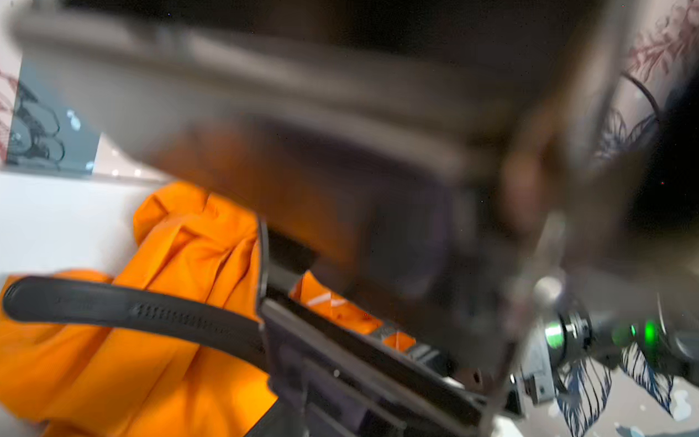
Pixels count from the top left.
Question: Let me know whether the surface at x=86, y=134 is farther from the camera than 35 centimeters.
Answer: Yes.

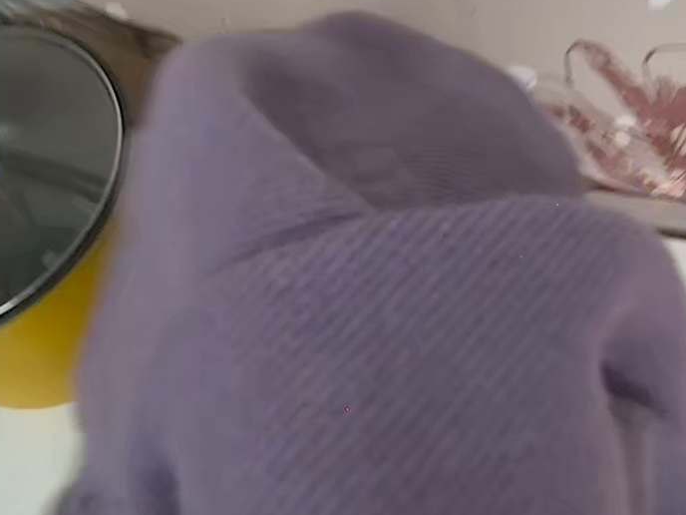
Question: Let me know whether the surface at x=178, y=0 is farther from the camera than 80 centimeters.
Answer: No.

